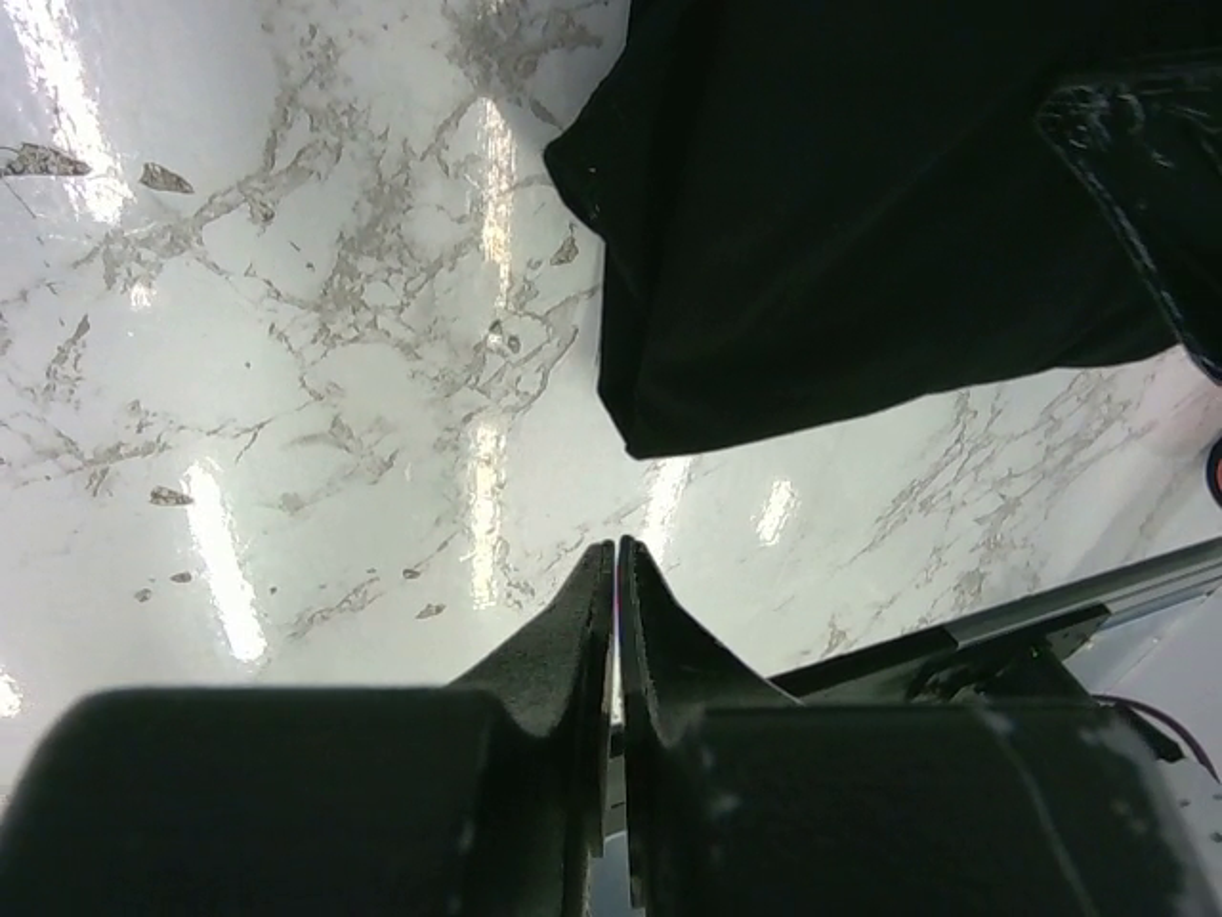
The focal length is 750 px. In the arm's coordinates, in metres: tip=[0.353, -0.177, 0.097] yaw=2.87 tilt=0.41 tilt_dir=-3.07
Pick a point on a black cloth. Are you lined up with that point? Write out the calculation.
Black cloth: at (842, 220)
Going straight down, the gripper lands at: (496, 332)
Gap right in the image ≈ 0.086 m
Gap up in the image ≈ 0.031 m
Image right, in the arm's axes = (cos(yaw), sin(yaw)) = (cos(2.87), sin(2.87)) = (-0.963, 0.268)
Image up, in the arm's axes = (-sin(yaw), cos(yaw)) = (-0.268, -0.963)
Move = gap right * image right + gap up * image up = 0.086 * (-0.963, 0.268) + 0.031 * (-0.268, -0.963) = (-0.091, -0.007) m
New position = tip + move = (0.353, -0.177) + (-0.091, -0.007) = (0.262, -0.184) m
Length of the move = sqrt((-0.091)^2 + (-0.007)^2) = 0.091 m
Lined up (within 0.02 m)? 0.091 >= 0.02, so no
